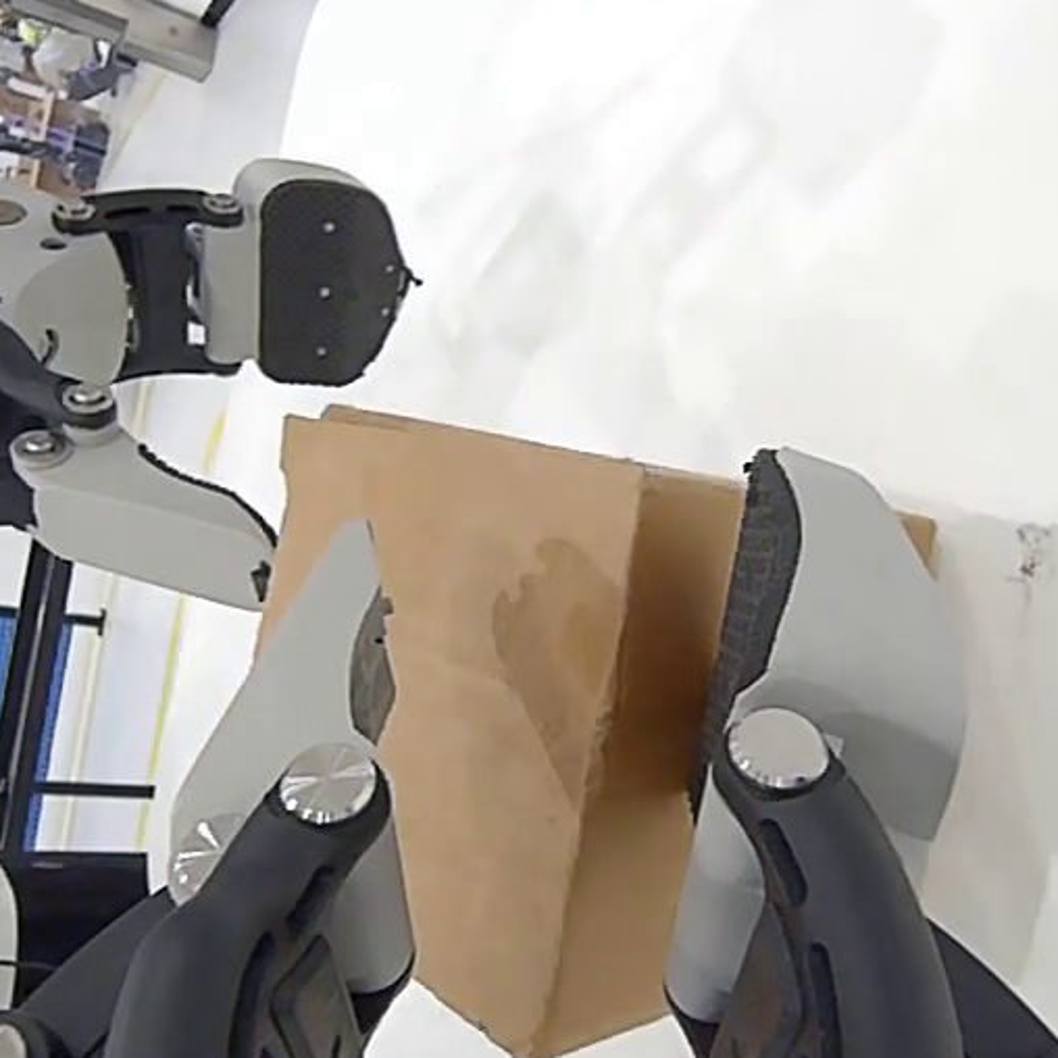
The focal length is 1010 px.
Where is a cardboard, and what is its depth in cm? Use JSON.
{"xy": [559, 586], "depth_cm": 13.2}
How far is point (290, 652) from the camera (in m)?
0.11
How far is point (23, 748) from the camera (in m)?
1.26
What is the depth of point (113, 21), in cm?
345.6
